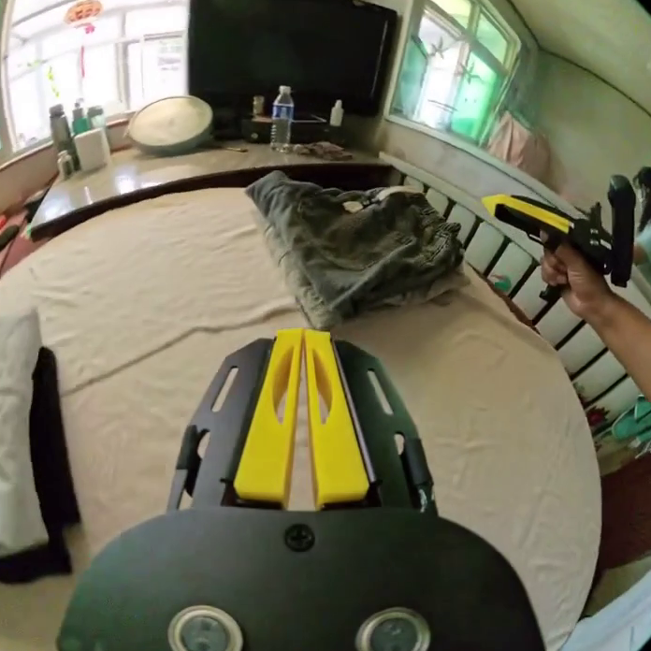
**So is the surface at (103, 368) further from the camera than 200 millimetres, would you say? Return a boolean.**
true

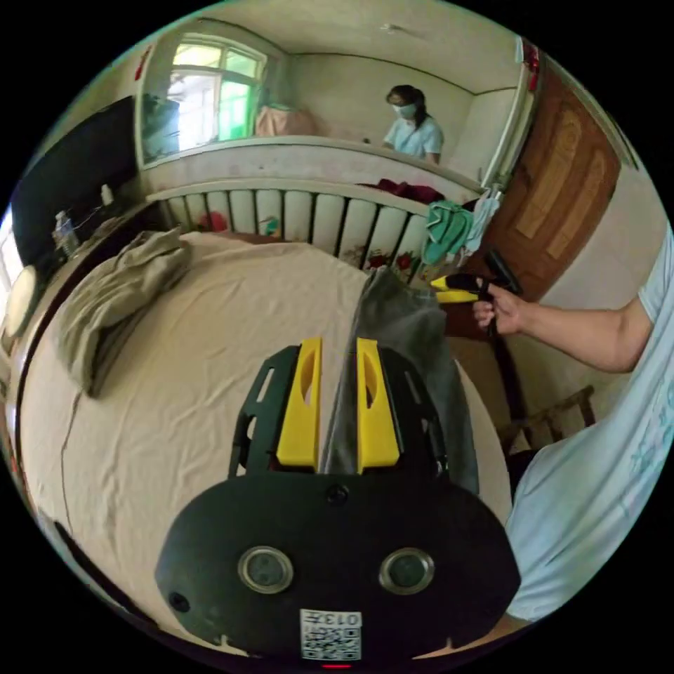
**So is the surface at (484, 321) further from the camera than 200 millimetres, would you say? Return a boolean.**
true

